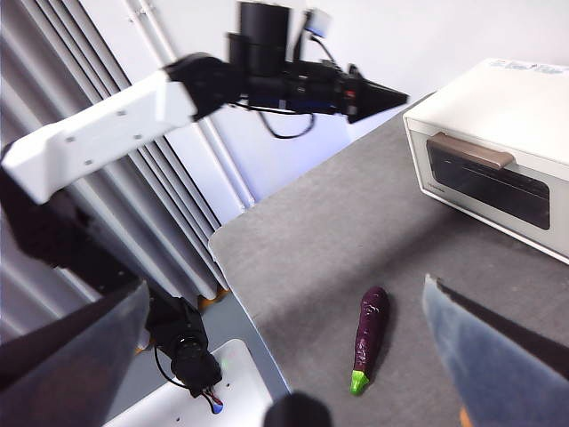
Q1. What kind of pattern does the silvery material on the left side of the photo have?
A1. Long folds or ridges

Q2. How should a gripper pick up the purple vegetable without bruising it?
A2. Grip gently around its middle

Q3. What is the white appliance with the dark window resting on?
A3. It is resting on the grey tabletop.

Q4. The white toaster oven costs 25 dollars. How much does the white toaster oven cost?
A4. It costs 25 dollars.

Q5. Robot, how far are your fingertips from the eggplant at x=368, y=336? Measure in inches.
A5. ~1.3 in

